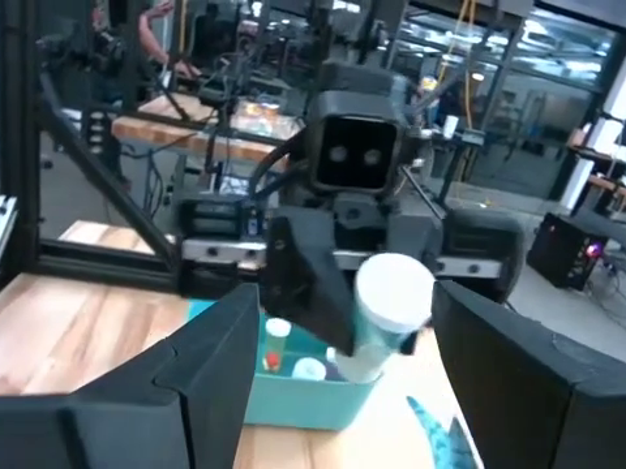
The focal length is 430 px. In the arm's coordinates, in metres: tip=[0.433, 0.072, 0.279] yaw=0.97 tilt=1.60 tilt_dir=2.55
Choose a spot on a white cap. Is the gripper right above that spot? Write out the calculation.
White cap: at (393, 280)
Going straight down, the gripper lands: below the image
Offset right in the image ≈ 0.018 m
Offset up in the image ≈ 0.033 m
Image right, in the arm's axes = (cos(yaw), sin(yaw)) = (cos(0.97), sin(0.97)) = (0.565, 0.825)
Image up, in the arm's axes = (-sin(yaw), cos(yaw)) = (-0.825, 0.565)
Move = offset right × image right + offset up × image up = 0.018 × (0.565, 0.825) + 0.033 × (-0.825, 0.565) = (-0.017, 0.033) m
Goal = tip + move = (0.433, 0.072) + (-0.017, 0.033) = (0.416, 0.105) m
Length of the move = √((-0.017)² + 0.033²) = 0.037 m
Lined up (within 0.02 m)? 0.037 ≥ 0.02, so no
